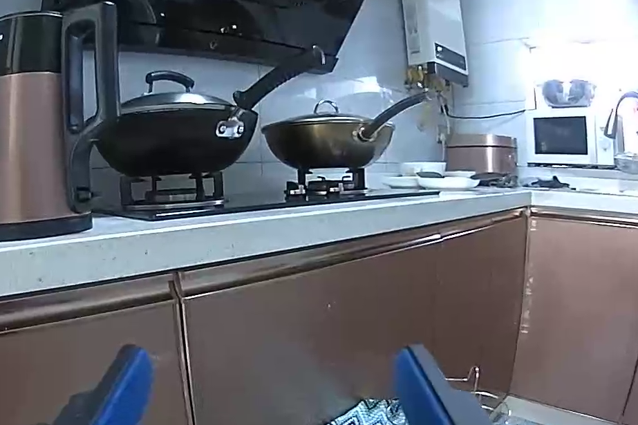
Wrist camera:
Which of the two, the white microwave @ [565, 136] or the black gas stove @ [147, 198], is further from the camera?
white microwave
